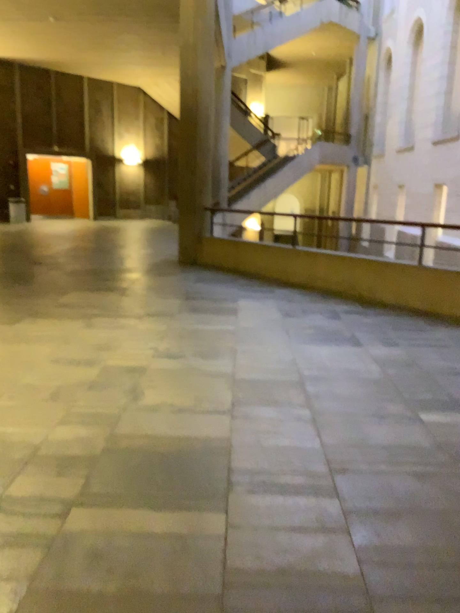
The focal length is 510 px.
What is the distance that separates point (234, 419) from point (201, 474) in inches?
22.8

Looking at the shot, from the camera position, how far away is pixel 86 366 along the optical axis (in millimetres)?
3500

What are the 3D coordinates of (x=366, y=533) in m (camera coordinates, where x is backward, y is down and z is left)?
(-1.87, 0.85, -0.50)

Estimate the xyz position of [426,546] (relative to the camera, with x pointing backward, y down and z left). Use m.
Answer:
(-1.83, 0.87, -0.70)

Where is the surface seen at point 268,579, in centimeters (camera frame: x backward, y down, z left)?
(-164, 89, -13)

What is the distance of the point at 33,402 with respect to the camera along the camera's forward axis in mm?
2930

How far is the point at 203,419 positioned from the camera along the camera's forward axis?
2764 mm

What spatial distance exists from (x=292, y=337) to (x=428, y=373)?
1153 mm

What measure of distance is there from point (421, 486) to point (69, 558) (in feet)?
4.74

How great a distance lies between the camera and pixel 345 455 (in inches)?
95.8

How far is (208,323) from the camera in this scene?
468 centimetres

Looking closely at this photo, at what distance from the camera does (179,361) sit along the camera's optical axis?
3.64m

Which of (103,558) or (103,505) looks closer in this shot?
(103,558)

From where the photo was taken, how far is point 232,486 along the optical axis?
214 centimetres

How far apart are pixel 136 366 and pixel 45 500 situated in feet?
5.05

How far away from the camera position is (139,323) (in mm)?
4582

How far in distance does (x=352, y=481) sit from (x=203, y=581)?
856 millimetres

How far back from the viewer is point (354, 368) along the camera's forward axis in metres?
3.65

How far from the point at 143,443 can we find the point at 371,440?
44.5 inches
